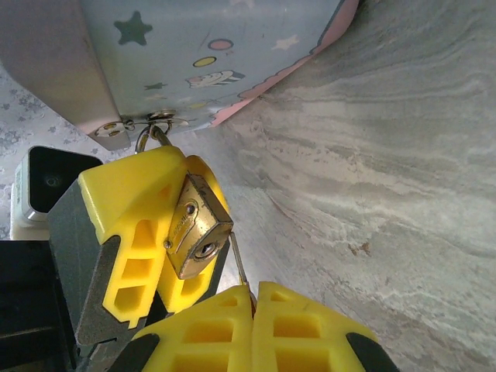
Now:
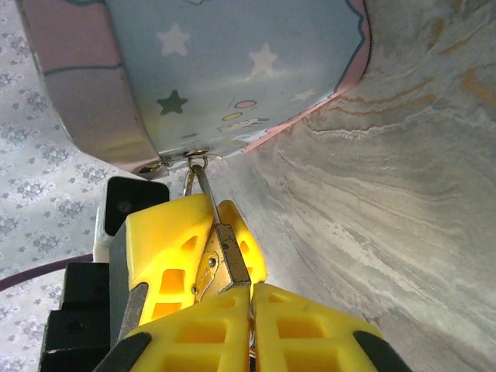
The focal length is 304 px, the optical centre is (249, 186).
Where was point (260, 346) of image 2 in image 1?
on the gripper
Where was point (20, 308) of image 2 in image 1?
out of view
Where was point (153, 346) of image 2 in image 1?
on the gripper
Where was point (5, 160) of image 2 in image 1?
out of view
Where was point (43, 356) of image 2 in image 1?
out of view
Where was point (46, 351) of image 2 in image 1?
out of view
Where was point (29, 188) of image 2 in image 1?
out of view
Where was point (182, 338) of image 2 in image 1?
on the gripper
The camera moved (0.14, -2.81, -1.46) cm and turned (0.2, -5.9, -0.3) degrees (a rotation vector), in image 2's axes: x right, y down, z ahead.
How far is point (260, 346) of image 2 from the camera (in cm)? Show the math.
Same point in image 1: it moves with the camera, so can't triangulate
Depth by eye ~ 5.9 cm
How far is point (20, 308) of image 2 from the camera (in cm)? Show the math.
Same point in image 1: out of view, so can't triangulate
Depth by eye ~ 62.5 cm
